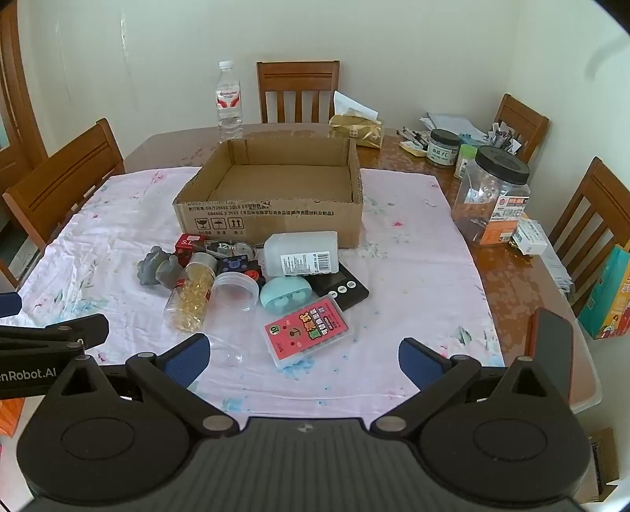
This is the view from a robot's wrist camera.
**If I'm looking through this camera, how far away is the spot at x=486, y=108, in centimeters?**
roughly 121.2 cm

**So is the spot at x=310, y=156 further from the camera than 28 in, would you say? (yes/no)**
no

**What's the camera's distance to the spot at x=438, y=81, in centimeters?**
roughly 115.2 cm

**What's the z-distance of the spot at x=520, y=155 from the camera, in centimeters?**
roughly 100.8 cm

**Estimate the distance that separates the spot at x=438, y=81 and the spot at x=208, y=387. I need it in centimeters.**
roughly 159.5 cm

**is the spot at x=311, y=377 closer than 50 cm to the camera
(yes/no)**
yes

